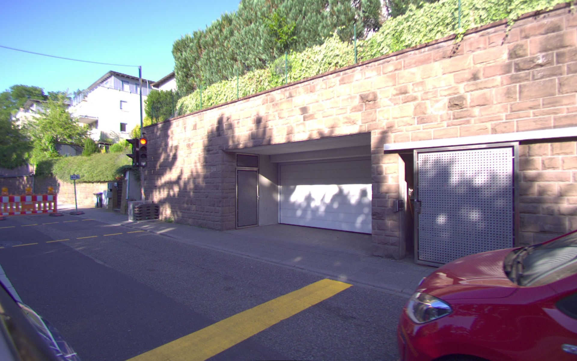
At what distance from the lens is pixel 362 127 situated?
612cm

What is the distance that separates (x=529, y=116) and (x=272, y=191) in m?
7.80

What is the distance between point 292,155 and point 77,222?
29.4ft

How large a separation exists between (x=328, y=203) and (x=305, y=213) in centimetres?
102

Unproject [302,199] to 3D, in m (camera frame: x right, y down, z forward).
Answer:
(0.62, 0.67, 10.31)

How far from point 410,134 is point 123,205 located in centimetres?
1375

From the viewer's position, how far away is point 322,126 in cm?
682

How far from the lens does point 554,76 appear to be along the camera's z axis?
4194 mm

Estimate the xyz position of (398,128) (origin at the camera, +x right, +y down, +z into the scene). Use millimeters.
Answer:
(2139, -933, 5613)

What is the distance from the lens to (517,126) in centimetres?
447

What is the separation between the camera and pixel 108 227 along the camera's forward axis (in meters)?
10.5

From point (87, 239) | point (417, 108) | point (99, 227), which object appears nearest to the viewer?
point (417, 108)

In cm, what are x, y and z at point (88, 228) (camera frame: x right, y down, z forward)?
(-675, 163, 1032)

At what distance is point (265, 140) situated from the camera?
26.3 ft

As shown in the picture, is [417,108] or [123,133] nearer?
[417,108]

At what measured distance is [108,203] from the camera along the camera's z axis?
15.9 m

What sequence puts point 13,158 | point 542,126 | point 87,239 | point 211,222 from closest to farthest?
point 542,126
point 87,239
point 211,222
point 13,158

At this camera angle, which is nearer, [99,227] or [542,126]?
[542,126]

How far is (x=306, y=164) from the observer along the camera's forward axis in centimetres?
1021

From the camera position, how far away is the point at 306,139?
23.9 ft

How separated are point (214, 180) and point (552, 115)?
809 centimetres

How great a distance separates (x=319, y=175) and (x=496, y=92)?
572 centimetres

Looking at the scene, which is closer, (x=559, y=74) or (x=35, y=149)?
(x=559, y=74)
